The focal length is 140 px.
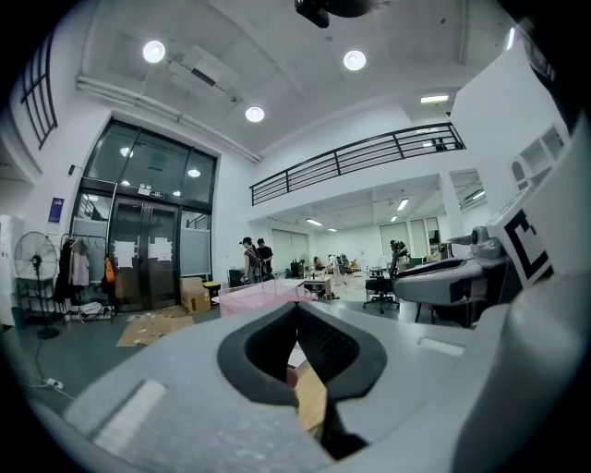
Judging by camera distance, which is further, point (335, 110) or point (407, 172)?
point (335, 110)

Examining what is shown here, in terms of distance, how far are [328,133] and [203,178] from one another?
12.968 ft

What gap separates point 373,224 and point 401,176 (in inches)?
186.05

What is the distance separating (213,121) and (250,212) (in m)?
3.167

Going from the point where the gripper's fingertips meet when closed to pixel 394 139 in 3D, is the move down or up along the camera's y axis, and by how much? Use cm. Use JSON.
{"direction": "up", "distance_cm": 227.4}

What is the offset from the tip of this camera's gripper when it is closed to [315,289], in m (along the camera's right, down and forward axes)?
(0.518, 1.277, 3.183)

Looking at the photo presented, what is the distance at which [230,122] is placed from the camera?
3341mm

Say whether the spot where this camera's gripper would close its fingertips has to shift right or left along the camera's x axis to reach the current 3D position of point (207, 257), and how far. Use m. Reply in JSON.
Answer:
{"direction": "left", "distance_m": 2.447}

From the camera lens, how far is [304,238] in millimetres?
7712

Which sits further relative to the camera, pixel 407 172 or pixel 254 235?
pixel 254 235

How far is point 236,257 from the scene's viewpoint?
4.061m

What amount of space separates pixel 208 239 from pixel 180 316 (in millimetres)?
2161

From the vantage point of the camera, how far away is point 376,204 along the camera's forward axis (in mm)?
4026

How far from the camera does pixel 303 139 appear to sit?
3.904m

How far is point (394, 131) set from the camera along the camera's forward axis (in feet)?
7.776

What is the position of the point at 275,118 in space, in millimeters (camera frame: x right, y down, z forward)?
(-568, -3626, 3531)

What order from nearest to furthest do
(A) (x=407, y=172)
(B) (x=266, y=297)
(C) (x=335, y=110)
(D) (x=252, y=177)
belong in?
(B) (x=266, y=297), (A) (x=407, y=172), (C) (x=335, y=110), (D) (x=252, y=177)

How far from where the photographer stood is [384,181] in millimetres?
2471

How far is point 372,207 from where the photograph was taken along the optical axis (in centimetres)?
441.4

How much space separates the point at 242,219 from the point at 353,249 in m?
5.521

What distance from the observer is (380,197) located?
329.7cm

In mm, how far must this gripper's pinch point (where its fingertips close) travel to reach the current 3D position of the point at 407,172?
3404

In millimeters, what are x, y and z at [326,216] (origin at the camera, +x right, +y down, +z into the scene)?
(1292, -773, 5444)

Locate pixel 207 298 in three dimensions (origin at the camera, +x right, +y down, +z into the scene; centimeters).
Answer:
(-186.5, 135.6, 256.4)

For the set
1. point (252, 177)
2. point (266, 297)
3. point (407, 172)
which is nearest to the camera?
point (266, 297)

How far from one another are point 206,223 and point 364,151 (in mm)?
4641
